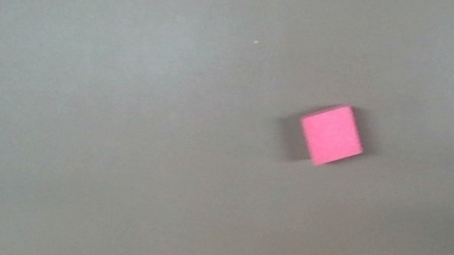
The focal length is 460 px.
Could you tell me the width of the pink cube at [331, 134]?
It's about 0.061 metres across.

